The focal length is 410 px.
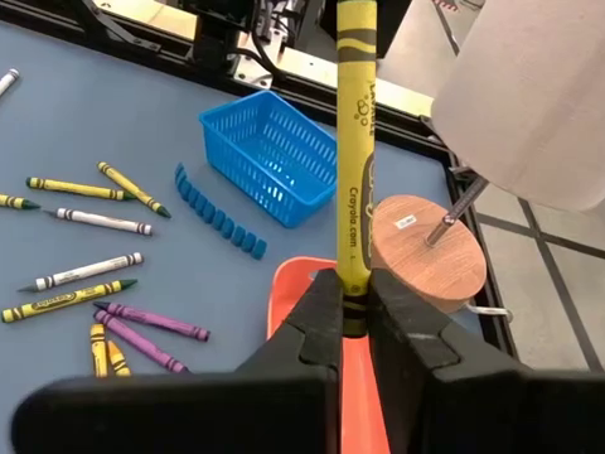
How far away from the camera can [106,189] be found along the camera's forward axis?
1.269 ft

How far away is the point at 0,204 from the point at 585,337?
2.021 meters

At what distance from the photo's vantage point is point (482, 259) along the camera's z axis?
0.445m

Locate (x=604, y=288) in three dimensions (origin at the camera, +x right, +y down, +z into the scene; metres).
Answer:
(1.478, 0.300, 1.956)

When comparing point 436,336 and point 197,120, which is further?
point 197,120

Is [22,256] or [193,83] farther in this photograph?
[193,83]

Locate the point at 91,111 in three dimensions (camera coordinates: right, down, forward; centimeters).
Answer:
(-23.3, -12.7, 45.7)

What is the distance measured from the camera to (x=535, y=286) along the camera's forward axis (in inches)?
70.68

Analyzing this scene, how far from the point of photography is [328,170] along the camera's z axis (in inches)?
18.91

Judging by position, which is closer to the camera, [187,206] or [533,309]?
[187,206]

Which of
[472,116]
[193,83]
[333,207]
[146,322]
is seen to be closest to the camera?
[472,116]

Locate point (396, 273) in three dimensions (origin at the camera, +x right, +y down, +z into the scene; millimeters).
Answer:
(91, 44, 396)

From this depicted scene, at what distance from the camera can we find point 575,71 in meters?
0.229

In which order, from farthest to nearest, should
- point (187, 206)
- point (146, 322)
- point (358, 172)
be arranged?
point (187, 206)
point (146, 322)
point (358, 172)

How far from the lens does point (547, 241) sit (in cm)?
206.3

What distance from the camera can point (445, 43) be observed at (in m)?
3.725

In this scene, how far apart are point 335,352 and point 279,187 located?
1.104 feet

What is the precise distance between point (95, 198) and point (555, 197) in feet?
1.261

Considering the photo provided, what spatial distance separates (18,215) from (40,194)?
2.8 centimetres

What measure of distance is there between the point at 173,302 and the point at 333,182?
0.755ft

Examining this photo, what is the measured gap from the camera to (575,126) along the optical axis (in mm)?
246

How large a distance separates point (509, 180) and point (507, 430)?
0.276 m

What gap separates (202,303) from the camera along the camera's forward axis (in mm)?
350
